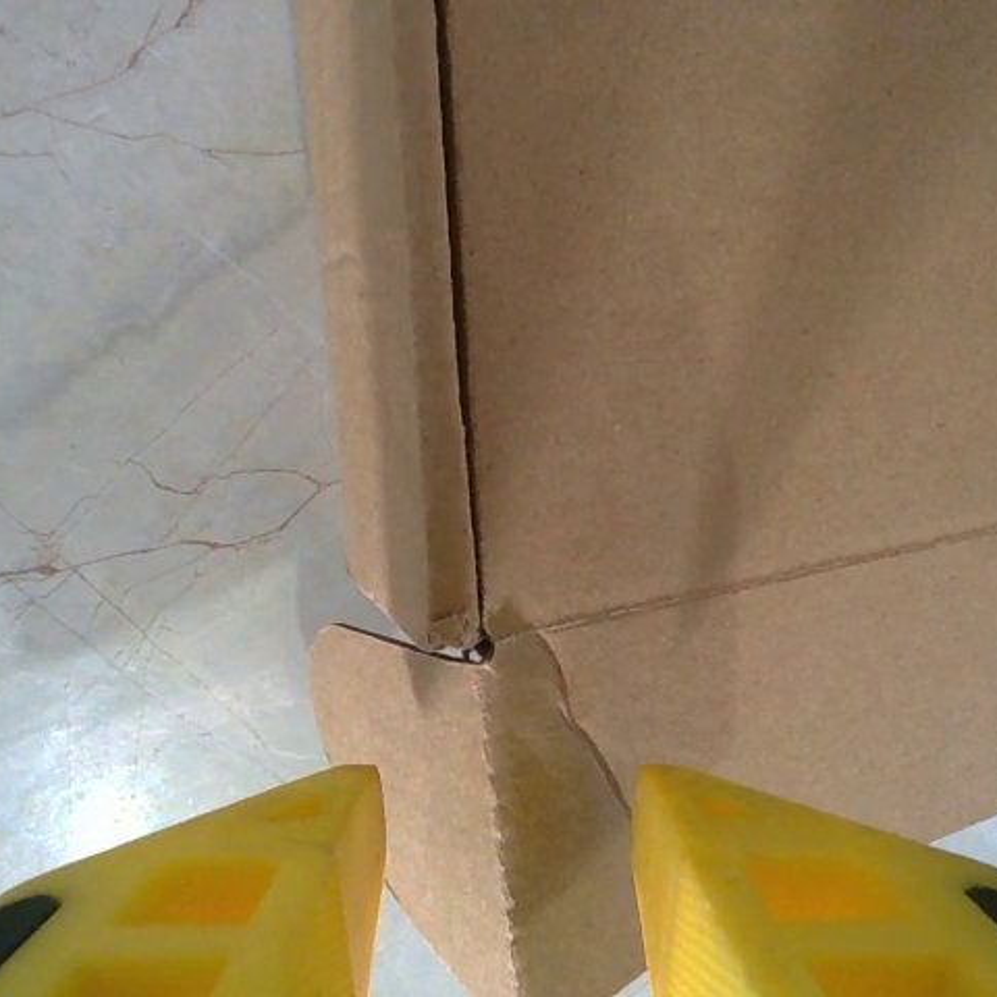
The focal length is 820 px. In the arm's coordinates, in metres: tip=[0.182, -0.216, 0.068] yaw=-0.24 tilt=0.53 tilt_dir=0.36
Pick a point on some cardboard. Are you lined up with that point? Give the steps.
Cardboard: pixel (773, 430)
Spot straight below the gripper: (508, 809)
Gap right in the picture: about 0.035 m
Gap up in the picture: about 0.042 m
Picture right, in the arm's axes = (cos(yaw), sin(yaw)) = (cos(-0.24), sin(-0.24)) = (0.971, -0.238)
Picture up, in the arm's axes = (-sin(yaw), cos(yaw)) = (0.238, 0.971)
Move = gap right * picture right + gap up * picture up = 0.035 * (0.971, -0.238) + 0.042 * (0.238, 0.971) = (0.044, 0.032) m
Goal = tip + move = (0.182, -0.216) + (0.044, 0.032) = (0.226, -0.184) m
Distance to move = sqrt(0.044^2 + 0.032^2) = 0.054 m
Lined up (within 0.02 m)? 0.054 >= 0.02, so no
